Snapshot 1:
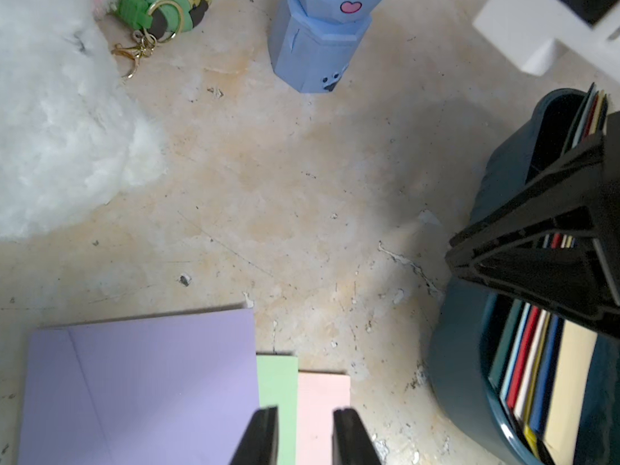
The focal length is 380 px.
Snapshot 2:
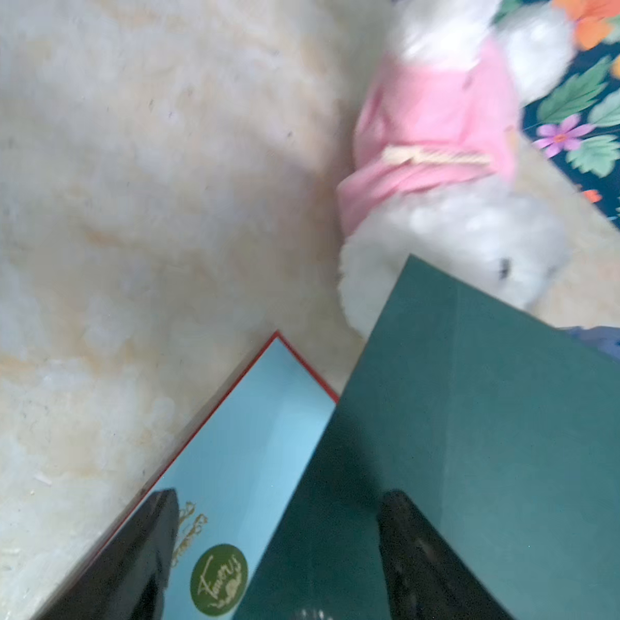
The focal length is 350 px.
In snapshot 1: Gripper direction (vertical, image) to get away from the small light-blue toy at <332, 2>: down.
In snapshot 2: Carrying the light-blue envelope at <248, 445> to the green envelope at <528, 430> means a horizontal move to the right in the frame.
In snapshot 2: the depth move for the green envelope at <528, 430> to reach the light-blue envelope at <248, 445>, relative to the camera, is farther
